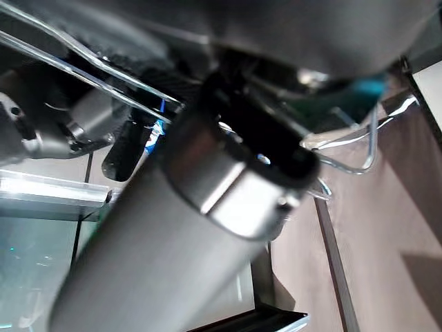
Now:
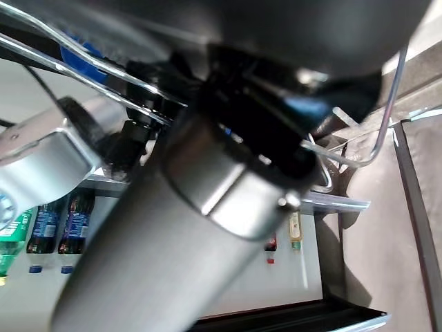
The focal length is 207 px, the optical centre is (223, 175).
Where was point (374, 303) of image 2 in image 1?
[297, 306]
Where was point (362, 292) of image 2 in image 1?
[287, 297]
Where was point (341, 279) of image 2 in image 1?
[270, 287]
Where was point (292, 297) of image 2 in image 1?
[228, 311]
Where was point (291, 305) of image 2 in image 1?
[227, 319]
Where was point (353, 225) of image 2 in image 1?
[279, 236]
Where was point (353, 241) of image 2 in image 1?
[279, 251]
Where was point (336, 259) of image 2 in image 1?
[266, 269]
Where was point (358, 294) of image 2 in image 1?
[284, 300]
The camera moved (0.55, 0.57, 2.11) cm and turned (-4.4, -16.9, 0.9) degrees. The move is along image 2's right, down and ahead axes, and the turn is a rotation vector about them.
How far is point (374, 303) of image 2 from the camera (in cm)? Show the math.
In image 1: (297, 306)
Lens distortion: small
Without the rotation = (297, 306) rotated by (4.4, 16.9, -0.9) degrees = (373, 302)
Disparity in x = 373 - 374 = -1 px, too small to triangulate
Depth by eye ≈ 81.3 cm
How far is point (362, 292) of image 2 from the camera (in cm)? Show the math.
In image 1: (287, 297)
Lens distortion: small
Without the rotation = (287, 297) rotated by (4.4, 16.9, -0.9) degrees = (360, 291)
Disparity in x = 360 - 362 = -2 px, too small to triangulate
Depth by eye ≈ 86.0 cm
